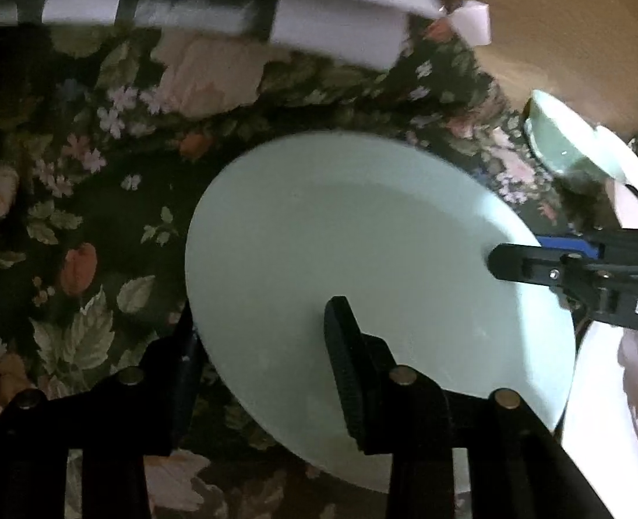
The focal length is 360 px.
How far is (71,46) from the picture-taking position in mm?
100

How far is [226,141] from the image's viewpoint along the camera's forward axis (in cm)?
18.3

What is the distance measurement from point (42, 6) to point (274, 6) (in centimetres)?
7.1

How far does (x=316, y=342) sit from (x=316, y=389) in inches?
0.74

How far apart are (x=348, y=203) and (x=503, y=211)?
0.100 m

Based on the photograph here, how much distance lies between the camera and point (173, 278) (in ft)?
0.461

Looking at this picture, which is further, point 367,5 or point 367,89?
point 367,89

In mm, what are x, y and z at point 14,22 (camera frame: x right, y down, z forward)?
(-91, -70, 60)

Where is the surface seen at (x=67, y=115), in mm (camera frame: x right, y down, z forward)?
(-119, -67, 130)

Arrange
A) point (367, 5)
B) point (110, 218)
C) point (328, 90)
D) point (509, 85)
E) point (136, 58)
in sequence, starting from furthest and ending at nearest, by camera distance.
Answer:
point (509, 85), point (328, 90), point (110, 218), point (136, 58), point (367, 5)

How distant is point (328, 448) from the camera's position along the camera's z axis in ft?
0.316

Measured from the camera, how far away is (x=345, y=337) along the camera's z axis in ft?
0.333

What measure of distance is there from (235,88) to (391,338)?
0.131m

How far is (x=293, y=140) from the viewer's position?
16.5 centimetres

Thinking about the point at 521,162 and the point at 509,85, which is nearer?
the point at 521,162

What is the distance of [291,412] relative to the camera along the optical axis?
0.104 meters

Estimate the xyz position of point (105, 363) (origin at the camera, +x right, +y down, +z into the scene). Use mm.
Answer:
(-79, 42, 114)

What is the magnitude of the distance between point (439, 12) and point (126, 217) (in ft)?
0.490

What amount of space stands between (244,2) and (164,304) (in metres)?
0.114

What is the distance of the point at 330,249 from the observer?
15.5cm

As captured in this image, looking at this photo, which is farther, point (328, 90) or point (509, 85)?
point (509, 85)

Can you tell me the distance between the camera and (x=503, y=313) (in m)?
0.164

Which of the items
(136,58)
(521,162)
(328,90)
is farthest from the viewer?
(521,162)
